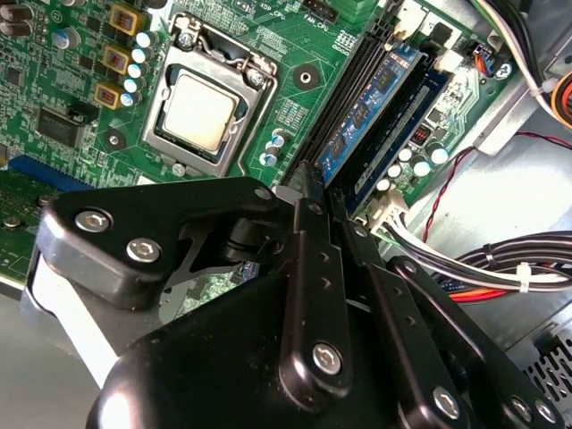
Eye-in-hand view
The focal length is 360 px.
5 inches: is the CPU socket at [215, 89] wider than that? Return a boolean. false
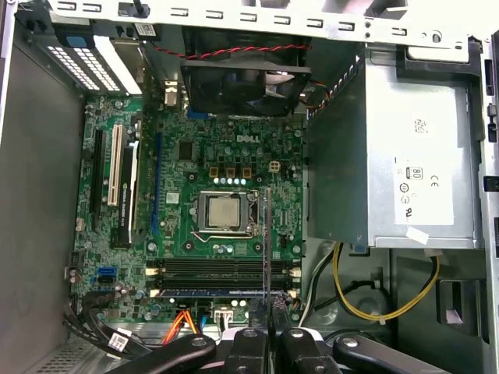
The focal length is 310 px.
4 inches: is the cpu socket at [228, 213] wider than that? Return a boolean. false
